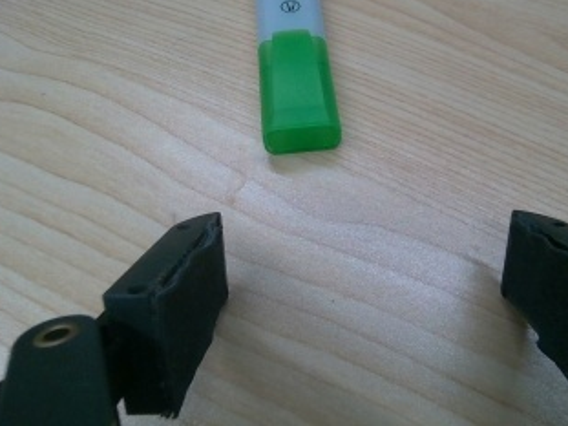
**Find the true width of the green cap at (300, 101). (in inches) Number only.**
0.9

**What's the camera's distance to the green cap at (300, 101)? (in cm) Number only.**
12.3

